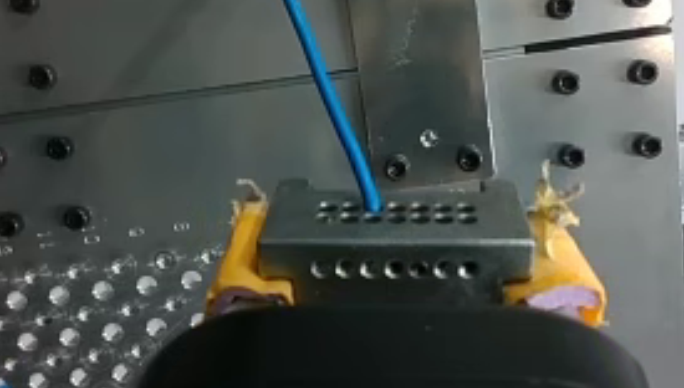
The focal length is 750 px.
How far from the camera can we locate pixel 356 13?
29.8 centimetres

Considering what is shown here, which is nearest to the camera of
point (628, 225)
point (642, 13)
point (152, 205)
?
point (642, 13)

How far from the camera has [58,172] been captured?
332 mm

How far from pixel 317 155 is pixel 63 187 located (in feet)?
0.364

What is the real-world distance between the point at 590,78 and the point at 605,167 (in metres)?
0.038

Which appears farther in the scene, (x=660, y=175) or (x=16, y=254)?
(x=16, y=254)

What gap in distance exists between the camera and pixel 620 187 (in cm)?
30.7

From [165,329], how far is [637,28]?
9.48 inches

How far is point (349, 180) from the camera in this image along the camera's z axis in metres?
0.319

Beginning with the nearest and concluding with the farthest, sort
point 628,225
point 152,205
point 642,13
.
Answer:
point 642,13
point 628,225
point 152,205

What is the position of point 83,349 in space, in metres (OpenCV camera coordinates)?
(-0.117, 0.071, 0.351)

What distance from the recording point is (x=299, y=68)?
0.310m

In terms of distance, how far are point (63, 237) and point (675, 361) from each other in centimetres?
27.5

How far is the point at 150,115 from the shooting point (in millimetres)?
322

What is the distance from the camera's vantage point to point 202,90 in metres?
0.317

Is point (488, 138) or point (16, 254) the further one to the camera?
point (16, 254)

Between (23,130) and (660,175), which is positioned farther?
(23,130)

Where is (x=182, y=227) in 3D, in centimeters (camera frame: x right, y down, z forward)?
(-6.9, 1.5, 33.2)

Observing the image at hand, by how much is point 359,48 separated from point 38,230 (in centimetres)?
16.2

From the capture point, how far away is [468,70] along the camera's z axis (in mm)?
298

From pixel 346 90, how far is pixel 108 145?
10.5cm

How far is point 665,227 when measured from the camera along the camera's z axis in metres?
0.309

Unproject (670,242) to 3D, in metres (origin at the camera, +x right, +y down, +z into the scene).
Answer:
(0.140, 0.021, 0.310)
